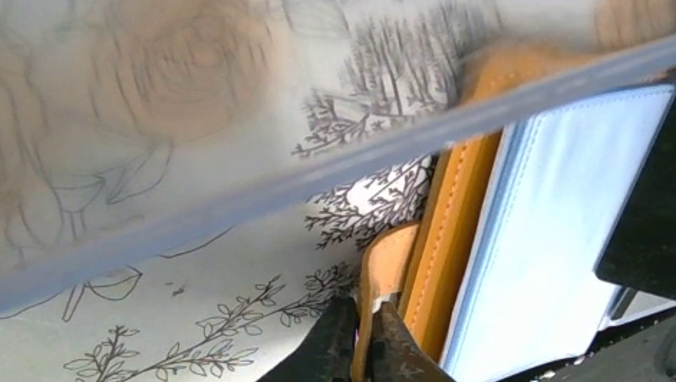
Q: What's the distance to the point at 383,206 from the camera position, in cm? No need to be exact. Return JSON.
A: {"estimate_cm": 13}
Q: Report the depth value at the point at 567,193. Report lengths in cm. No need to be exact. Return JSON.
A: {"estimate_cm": 15}
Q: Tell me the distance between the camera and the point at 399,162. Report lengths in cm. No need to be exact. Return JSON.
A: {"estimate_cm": 13}
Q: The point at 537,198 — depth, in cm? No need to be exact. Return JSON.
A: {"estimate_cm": 14}
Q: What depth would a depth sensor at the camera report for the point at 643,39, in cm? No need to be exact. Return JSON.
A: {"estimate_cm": 14}
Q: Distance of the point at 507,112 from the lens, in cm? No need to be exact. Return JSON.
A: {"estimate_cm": 13}
